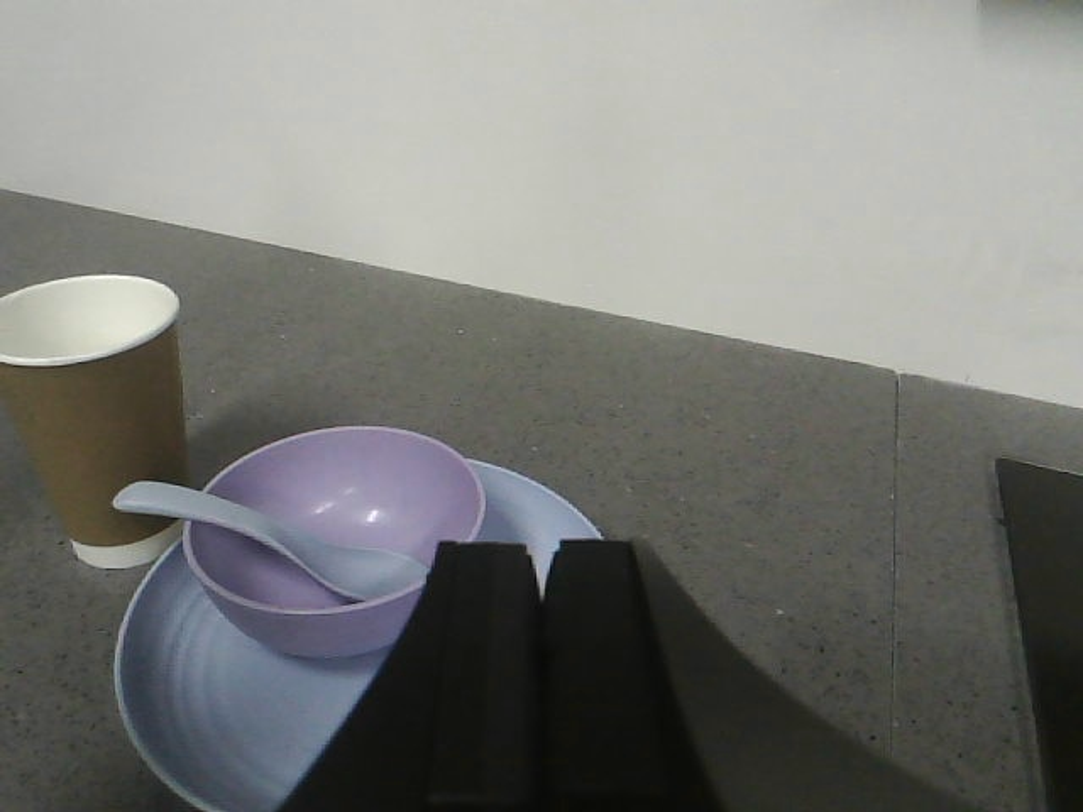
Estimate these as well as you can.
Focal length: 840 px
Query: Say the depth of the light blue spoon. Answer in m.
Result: approximately 0.412m
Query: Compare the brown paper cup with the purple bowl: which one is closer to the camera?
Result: the brown paper cup
